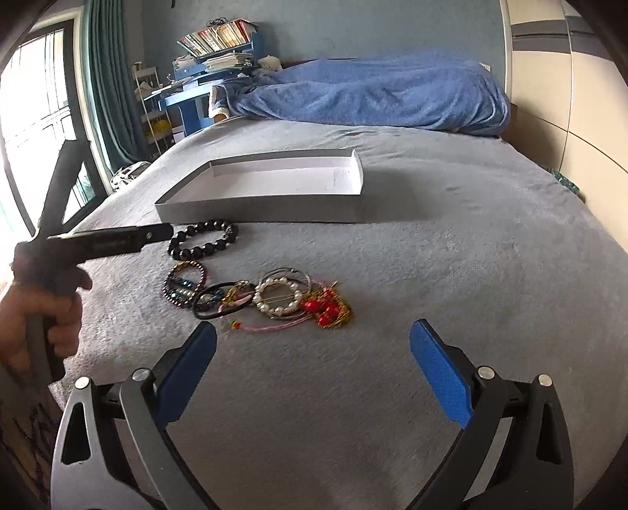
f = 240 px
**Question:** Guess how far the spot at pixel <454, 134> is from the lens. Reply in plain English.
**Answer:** The photo places the spot at pixel <454, 134> at a depth of 27.9 inches.

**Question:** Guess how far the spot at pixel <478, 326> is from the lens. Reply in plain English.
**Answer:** The photo places the spot at pixel <478, 326> at a depth of 6.2 inches.

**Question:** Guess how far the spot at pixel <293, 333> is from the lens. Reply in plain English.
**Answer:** The photo places the spot at pixel <293, 333> at a depth of 6.9 inches.

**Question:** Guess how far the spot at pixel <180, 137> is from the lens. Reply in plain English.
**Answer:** The photo places the spot at pixel <180, 137> at a depth of 68.6 inches.

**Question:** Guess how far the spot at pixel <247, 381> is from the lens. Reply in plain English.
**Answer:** The photo places the spot at pixel <247, 381> at a depth of 5.7 inches.

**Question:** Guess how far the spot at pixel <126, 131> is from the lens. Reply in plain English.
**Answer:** The photo places the spot at pixel <126, 131> at a depth of 55.2 inches.

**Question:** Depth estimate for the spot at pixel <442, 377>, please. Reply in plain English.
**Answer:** The camera depth at the spot at pixel <442, 377> is 2.9 inches.

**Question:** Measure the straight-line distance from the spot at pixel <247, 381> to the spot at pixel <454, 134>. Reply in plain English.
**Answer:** Measured point to point, the spot at pixel <247, 381> and the spot at pixel <454, 134> are 38.6 inches apart.

